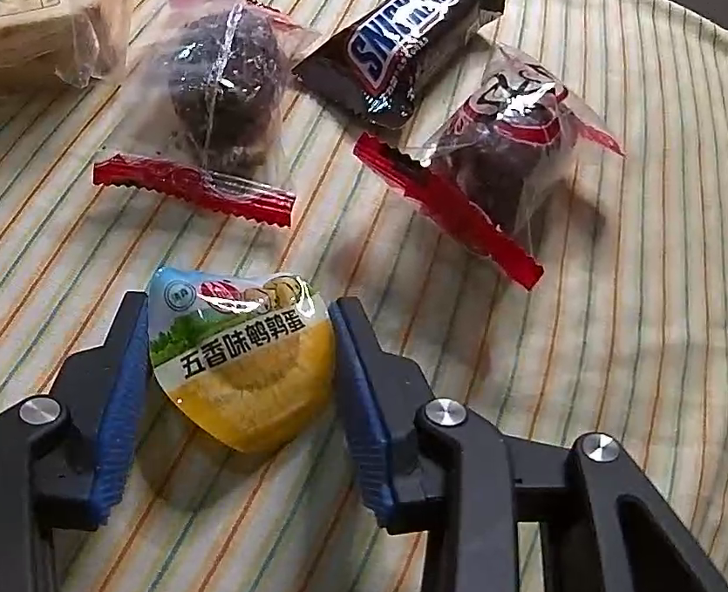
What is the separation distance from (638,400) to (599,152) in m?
0.083

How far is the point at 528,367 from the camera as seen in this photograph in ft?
0.440

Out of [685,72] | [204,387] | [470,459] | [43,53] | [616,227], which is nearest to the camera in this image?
[470,459]

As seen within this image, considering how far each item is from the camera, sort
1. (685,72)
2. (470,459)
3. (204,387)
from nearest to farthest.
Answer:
(470,459), (204,387), (685,72)

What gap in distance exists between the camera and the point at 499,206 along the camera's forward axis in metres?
0.124

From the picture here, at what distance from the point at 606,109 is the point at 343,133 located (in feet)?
0.333

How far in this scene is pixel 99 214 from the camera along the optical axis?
13.5cm

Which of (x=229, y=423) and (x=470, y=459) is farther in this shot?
(x=229, y=423)

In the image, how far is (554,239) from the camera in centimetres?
15.1

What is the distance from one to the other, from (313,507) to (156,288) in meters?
0.060

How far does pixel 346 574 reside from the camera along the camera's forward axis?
0.109m

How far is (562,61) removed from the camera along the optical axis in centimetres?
18.4

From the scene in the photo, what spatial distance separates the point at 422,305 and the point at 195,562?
0.267 ft

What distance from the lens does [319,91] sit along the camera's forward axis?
162mm

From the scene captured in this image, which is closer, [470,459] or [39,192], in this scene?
[470,459]

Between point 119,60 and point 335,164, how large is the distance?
79mm

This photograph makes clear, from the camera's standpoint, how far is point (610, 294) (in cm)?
14.6

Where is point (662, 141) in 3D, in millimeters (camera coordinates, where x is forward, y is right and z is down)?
(175, 115, -49)

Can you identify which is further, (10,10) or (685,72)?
(685,72)

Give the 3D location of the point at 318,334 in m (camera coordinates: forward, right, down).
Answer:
(0.115, -0.009, 0.008)

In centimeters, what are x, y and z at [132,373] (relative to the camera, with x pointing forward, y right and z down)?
(9.2, -4.1, 1.6)

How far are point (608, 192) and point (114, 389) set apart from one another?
0.152 m

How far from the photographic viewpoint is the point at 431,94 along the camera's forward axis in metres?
0.167
